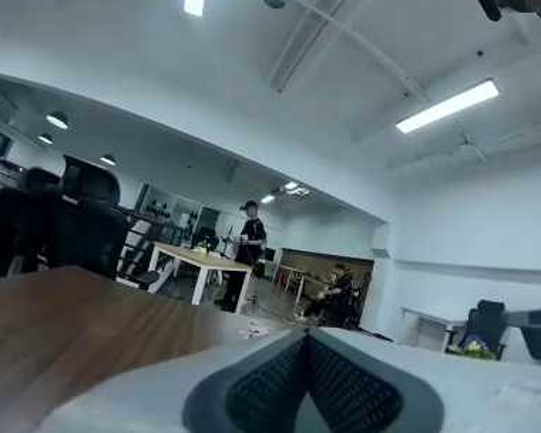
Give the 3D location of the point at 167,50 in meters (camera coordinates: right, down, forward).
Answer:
(-1.512, -2.312, 2.467)

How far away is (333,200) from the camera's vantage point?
330.4 centimetres

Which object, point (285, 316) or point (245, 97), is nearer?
point (245, 97)

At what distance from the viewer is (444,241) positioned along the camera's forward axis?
249.7 cm

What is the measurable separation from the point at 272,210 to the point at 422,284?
12.255ft

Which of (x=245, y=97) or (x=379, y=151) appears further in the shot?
(x=379, y=151)

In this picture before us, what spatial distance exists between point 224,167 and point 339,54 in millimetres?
3631

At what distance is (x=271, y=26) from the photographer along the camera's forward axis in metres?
2.08

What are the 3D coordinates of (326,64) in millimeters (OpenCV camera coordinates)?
(668, -1940, 2316)

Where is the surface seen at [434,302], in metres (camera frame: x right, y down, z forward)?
(2.351, 1.273, 2.436)

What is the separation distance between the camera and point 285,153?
2.97m

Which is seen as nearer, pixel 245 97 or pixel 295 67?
pixel 295 67

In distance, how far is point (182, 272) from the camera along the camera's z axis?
4620 millimetres

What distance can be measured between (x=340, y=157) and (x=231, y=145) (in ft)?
5.66

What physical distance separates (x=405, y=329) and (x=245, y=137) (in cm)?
377.4

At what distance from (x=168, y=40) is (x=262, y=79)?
4.930 ft

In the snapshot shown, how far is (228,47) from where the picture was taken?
2573 millimetres

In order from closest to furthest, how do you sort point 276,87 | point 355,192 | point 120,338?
point 120,338 → point 276,87 → point 355,192

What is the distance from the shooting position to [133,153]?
459.2 centimetres

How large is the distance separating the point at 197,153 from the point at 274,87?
8.835 feet

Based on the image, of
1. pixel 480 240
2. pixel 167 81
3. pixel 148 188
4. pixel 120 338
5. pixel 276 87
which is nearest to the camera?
pixel 120 338

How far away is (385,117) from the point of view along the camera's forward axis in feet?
8.77

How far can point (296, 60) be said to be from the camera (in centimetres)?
231.6
